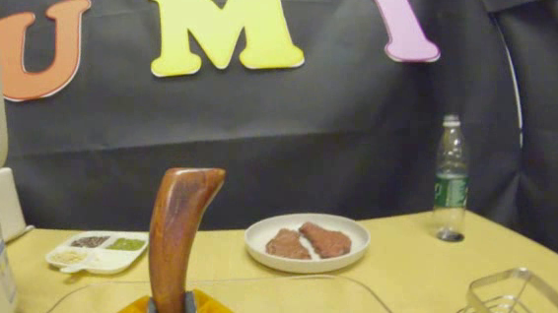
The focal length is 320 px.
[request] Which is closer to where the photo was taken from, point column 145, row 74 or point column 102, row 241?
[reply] It's point column 102, row 241.
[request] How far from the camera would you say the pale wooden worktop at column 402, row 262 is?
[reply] About 16.3 in.
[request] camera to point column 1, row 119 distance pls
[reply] Its depth is about 8.3 in.
